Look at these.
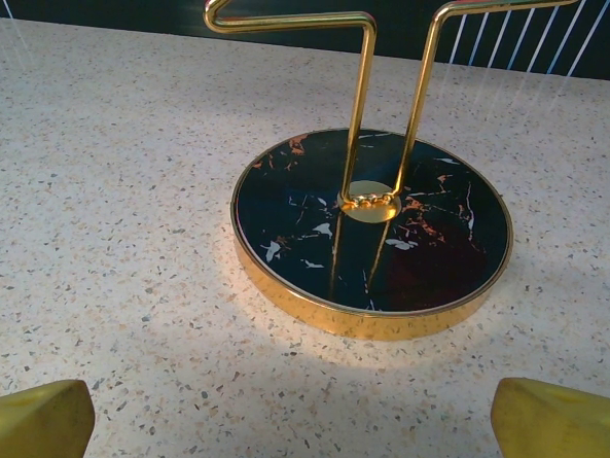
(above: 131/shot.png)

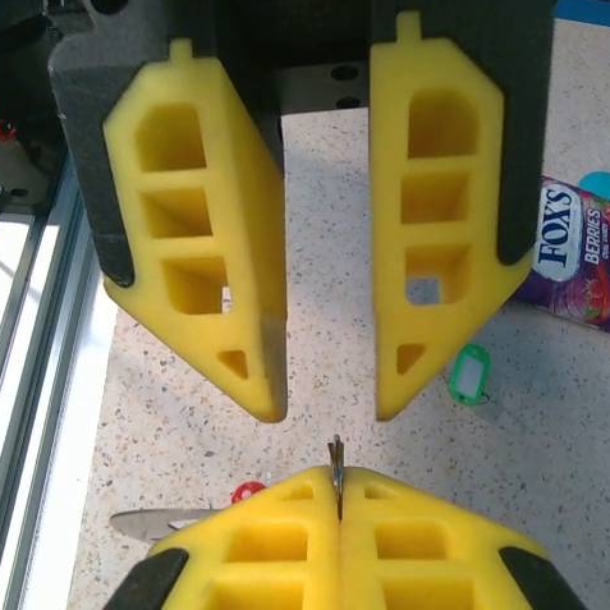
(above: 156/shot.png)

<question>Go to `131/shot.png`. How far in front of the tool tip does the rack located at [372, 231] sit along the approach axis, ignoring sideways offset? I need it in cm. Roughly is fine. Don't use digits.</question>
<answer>thirteen centimetres</answer>
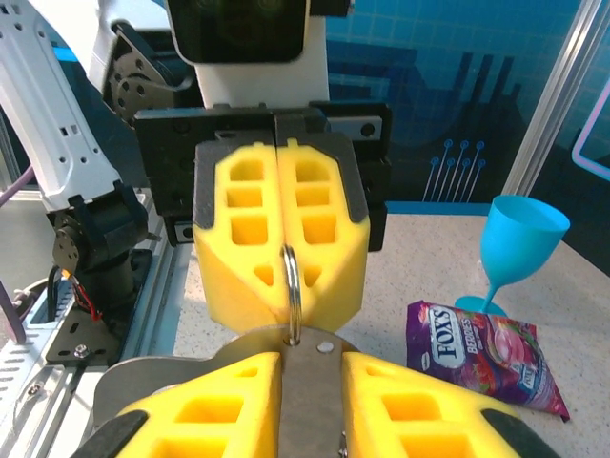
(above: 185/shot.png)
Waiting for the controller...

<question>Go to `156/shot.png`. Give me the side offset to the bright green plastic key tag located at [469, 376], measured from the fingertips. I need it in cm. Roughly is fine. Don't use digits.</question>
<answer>right: nine centimetres</answer>
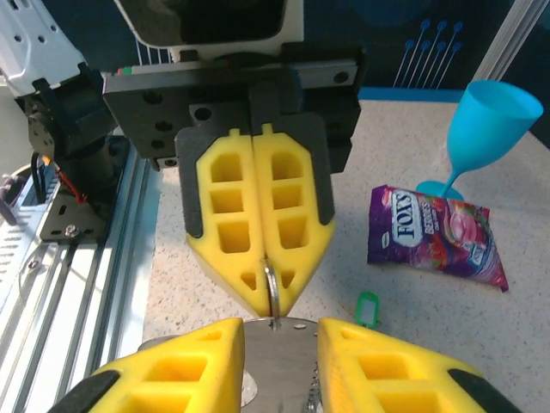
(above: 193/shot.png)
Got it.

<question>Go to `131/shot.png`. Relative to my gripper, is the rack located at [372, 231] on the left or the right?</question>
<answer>right</answer>
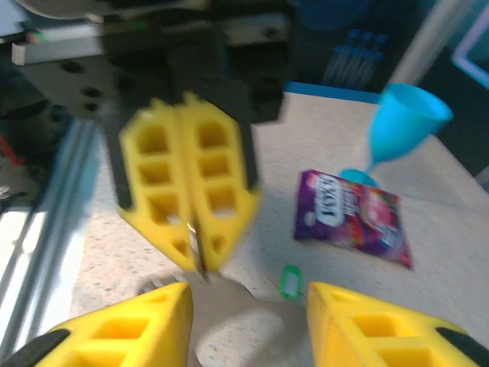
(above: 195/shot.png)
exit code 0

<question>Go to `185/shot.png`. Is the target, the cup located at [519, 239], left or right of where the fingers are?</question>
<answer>right</answer>
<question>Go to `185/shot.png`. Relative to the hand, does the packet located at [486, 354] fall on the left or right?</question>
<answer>right</answer>
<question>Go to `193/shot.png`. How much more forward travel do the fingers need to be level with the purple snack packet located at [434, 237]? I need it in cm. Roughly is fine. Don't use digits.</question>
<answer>twenty-eight centimetres</answer>
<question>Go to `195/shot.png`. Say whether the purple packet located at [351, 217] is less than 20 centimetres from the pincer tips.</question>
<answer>no</answer>
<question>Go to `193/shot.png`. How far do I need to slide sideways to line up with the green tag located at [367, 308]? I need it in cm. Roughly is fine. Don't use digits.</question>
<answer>right: ten centimetres</answer>
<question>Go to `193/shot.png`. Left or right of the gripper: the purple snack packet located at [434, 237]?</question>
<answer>right</answer>
